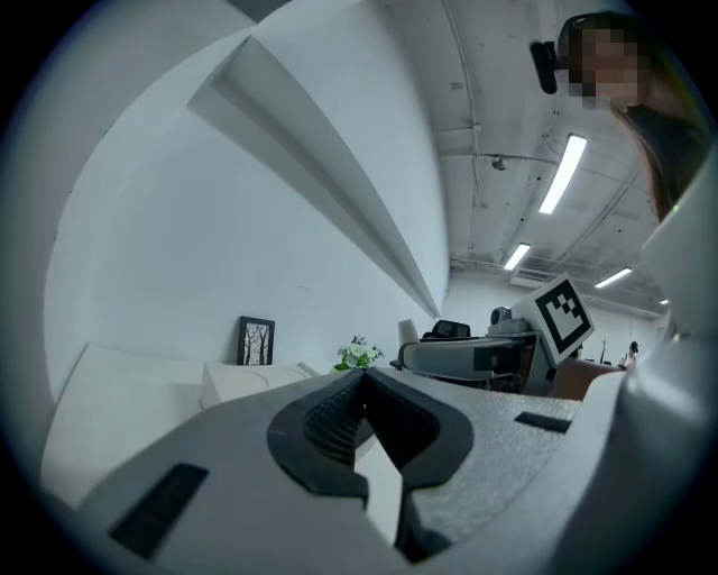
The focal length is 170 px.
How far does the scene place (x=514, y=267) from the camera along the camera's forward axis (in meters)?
3.282

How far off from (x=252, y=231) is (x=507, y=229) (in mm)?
3973

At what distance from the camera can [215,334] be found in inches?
14.59

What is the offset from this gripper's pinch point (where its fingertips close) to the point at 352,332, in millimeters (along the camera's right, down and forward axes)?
(-46, 219, 840)

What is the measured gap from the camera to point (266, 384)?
10.90 inches

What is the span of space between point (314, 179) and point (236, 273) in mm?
439

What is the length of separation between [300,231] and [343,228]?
249mm

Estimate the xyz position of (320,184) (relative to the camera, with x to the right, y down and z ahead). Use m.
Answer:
(-0.153, -0.396, 0.596)

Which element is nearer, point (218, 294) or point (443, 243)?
point (218, 294)

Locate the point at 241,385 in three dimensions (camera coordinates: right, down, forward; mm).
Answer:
(-207, 177, 238)

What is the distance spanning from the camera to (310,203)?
1.900 feet

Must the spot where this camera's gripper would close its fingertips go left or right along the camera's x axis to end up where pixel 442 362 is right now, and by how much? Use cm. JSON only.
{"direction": "right", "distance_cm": 6.4}

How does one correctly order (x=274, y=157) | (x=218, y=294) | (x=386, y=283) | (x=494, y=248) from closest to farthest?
(x=218, y=294), (x=274, y=157), (x=386, y=283), (x=494, y=248)

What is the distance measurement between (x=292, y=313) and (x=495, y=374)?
59.8cm

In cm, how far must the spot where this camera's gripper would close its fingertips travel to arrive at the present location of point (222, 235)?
47.6

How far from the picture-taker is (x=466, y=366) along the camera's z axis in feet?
0.399

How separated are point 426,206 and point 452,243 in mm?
2663

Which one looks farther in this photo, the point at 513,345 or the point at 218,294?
the point at 218,294

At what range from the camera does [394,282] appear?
4.590 ft

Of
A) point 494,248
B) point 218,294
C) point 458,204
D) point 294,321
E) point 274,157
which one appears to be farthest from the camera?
point 494,248

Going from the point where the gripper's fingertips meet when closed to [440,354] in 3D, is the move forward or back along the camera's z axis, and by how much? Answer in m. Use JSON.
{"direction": "forward", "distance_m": 0.022}

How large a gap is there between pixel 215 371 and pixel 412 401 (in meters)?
0.345

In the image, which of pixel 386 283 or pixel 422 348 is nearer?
pixel 422 348

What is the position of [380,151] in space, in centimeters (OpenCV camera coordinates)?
(9.2, -57.9, 61.1)

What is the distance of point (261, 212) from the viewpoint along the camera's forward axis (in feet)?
1.436

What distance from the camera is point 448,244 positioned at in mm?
3284

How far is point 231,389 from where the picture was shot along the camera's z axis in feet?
0.702
